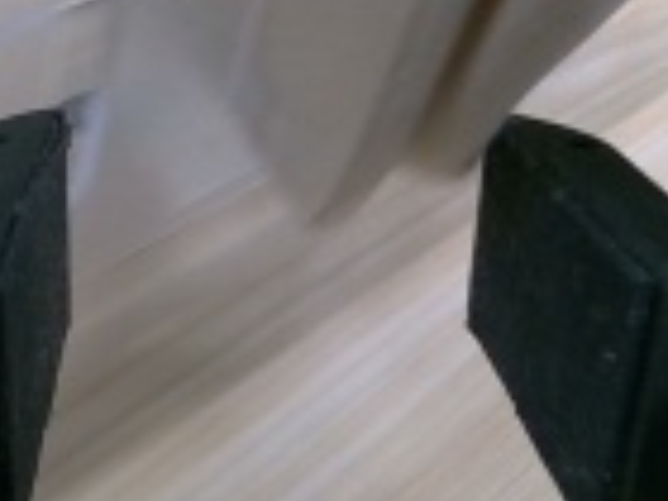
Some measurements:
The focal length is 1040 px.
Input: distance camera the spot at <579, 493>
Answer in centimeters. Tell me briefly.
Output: I'd say 9.3 cm.
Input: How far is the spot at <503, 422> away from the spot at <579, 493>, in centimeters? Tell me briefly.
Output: Straight line: 10.2 cm.
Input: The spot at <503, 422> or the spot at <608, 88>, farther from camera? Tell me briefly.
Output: Farther: the spot at <608, 88>
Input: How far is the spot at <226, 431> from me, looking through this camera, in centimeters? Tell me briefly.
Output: That's 17.7 cm.
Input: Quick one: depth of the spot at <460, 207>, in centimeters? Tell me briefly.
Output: 22.5 cm, roughly.
